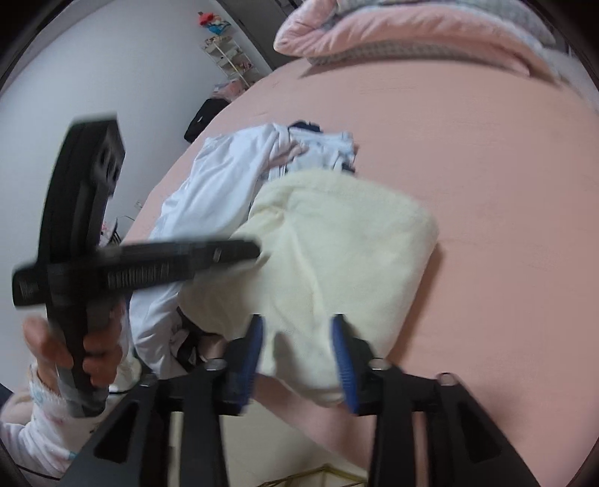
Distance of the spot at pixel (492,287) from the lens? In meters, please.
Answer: Estimated at 0.142 m.
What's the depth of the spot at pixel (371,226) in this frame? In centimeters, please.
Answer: Somewhere near 15.5 cm.
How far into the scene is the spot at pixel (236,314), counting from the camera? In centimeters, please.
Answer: It's 15.6 cm away.
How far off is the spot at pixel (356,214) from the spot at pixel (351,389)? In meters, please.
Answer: Around 0.122 m.
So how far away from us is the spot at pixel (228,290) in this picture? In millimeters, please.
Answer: It's 168 mm away.
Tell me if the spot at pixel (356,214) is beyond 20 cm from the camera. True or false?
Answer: False
